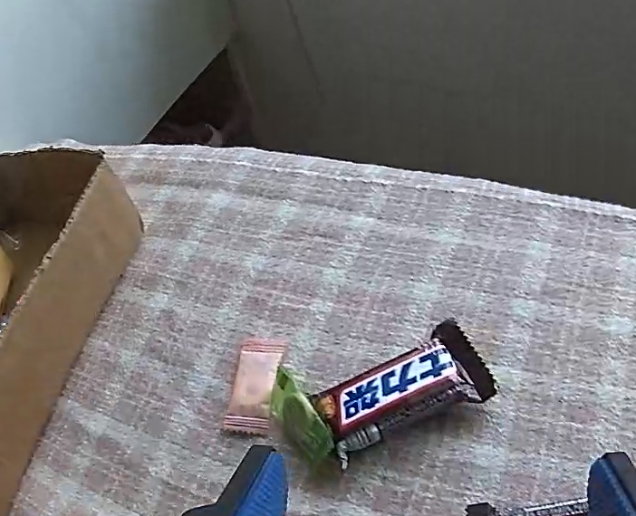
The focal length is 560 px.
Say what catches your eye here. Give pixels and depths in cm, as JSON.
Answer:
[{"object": "cardboard box", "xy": [66, 297], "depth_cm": 28.1}, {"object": "green candy", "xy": [302, 417], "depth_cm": 23.1}, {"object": "pink sachet", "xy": [252, 387], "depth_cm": 25.6}]

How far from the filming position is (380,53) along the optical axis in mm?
694

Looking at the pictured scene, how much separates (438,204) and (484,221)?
0.029 m

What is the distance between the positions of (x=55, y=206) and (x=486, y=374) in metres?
0.308

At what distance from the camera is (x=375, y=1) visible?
2.095 ft

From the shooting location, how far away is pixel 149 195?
14.65 inches

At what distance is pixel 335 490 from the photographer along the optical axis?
221mm

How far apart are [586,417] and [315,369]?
0.126m

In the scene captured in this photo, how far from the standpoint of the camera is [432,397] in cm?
21.8

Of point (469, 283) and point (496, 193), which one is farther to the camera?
point (496, 193)

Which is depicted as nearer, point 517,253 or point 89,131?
point 517,253

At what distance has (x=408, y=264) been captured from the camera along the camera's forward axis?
285mm

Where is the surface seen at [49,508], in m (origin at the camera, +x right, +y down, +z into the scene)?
(-0.145, 0.121, 0.243)

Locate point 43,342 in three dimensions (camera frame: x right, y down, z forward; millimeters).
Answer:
(-147, 40, 266)

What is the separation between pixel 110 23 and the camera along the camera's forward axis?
562 mm

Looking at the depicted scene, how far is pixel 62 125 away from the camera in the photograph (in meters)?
0.541

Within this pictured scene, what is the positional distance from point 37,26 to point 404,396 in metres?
0.503

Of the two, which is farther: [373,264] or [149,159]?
[149,159]
